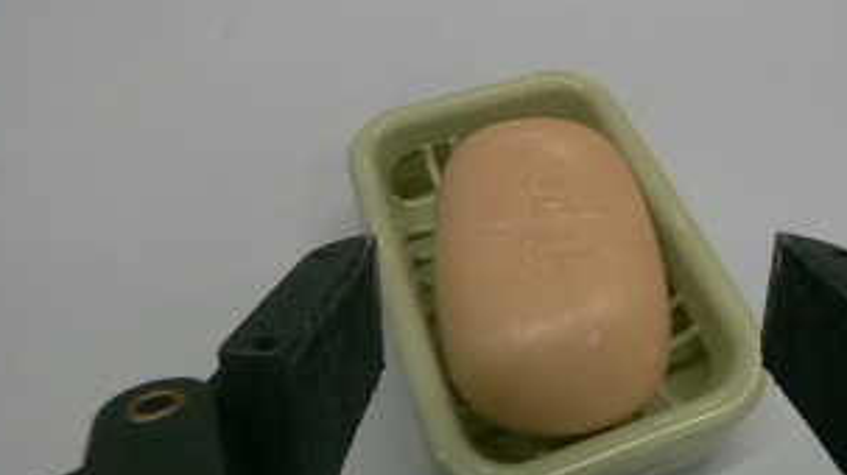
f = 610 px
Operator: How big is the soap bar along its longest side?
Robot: 0.081m
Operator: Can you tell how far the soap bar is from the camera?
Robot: 0.133m
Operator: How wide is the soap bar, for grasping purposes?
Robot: 0.054m
